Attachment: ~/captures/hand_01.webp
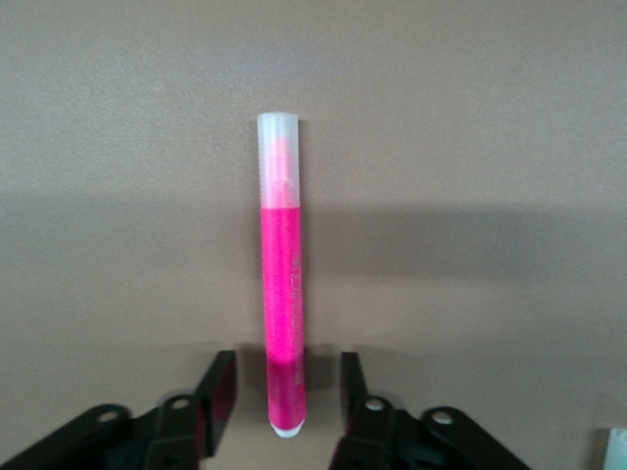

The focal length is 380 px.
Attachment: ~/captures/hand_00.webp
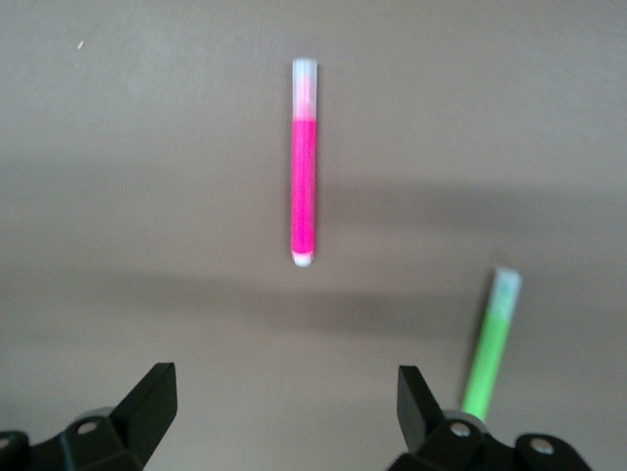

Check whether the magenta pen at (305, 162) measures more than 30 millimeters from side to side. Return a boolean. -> false
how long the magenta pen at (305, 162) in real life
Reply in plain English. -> around 138 millimeters
